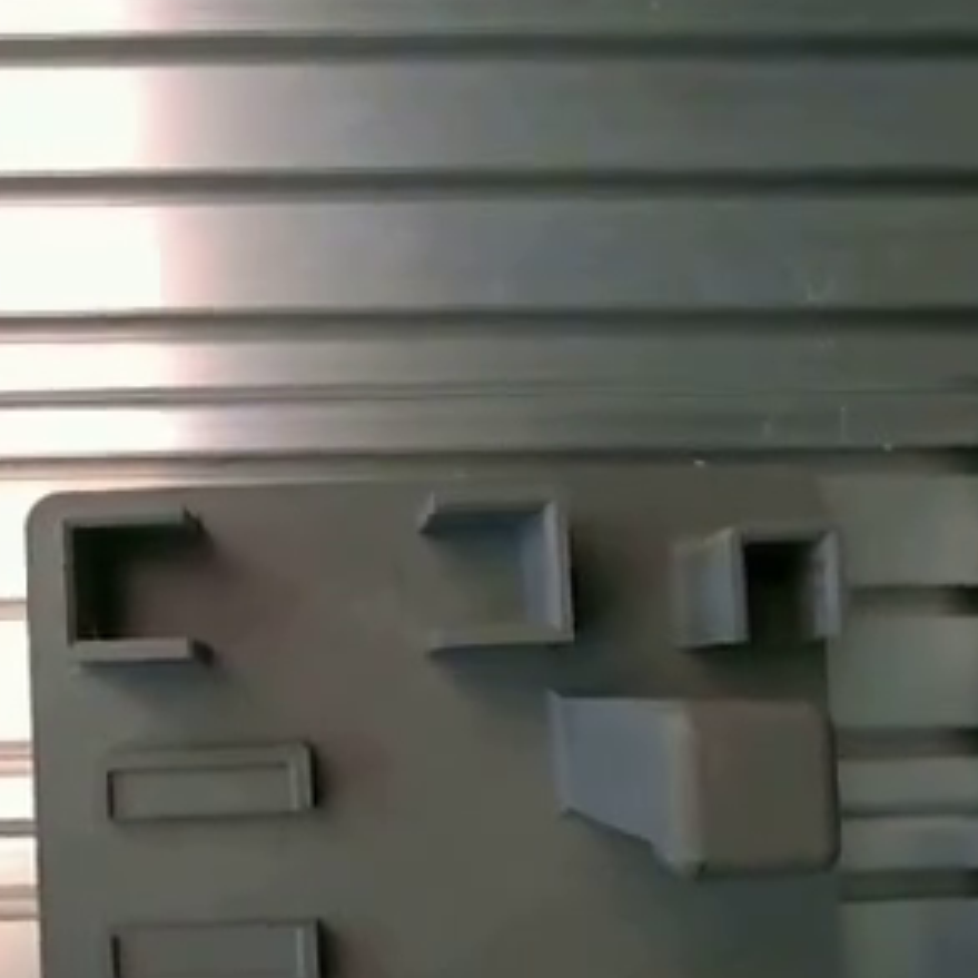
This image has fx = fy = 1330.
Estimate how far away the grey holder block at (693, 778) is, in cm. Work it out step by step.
Physical size: about 2.9 cm
Endpoints: (691, 876), (696, 702)
Apparent size = sqrt((696 - 691)^2 + (876 - 702)^2) = 174 px
Distance = focal length * physical size / apparent size = 1330 * 2.9 / 174 = 22.2 cm
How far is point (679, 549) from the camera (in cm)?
36.2
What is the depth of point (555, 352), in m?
0.372
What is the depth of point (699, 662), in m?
0.364
